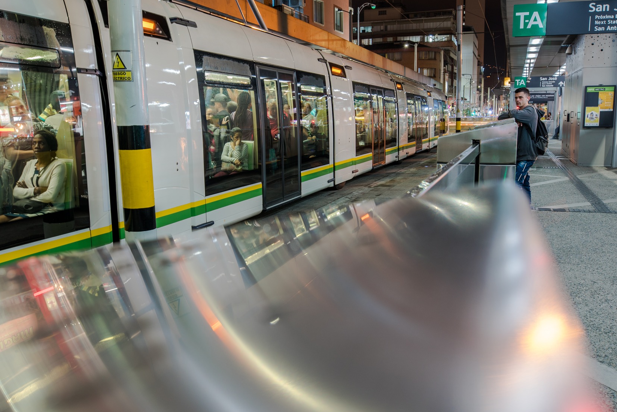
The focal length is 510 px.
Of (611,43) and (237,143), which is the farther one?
(611,43)

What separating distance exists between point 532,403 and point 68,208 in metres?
4.51

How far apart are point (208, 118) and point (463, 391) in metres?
6.20

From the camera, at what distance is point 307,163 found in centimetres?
1059

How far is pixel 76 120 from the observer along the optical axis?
483 centimetres

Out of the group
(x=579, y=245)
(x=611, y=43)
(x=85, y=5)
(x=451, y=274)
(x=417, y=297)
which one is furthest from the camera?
(x=611, y=43)

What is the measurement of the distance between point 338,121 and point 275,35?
329 cm

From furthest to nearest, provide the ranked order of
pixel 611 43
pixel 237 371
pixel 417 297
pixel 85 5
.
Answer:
pixel 611 43 → pixel 85 5 → pixel 417 297 → pixel 237 371

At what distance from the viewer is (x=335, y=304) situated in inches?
56.1

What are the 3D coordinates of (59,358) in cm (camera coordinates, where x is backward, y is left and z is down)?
(-106, 52, 32)

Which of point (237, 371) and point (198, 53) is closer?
point (237, 371)

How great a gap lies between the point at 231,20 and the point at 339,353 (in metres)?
7.67

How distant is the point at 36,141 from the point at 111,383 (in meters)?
4.10

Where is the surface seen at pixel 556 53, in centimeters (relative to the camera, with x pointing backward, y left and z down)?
(-2518, -1201, -739)

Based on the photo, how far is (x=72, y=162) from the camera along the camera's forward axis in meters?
4.77

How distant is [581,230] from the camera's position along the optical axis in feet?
22.5

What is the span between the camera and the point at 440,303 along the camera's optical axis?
5.35 feet

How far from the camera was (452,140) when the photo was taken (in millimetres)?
7298

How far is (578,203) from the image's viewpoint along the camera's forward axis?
9097mm

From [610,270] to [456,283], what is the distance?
13.5 ft

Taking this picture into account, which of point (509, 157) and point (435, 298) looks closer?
point (435, 298)

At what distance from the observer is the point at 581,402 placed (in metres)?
1.38

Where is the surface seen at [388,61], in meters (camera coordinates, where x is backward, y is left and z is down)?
(-35.63, -5.49, -9.89)
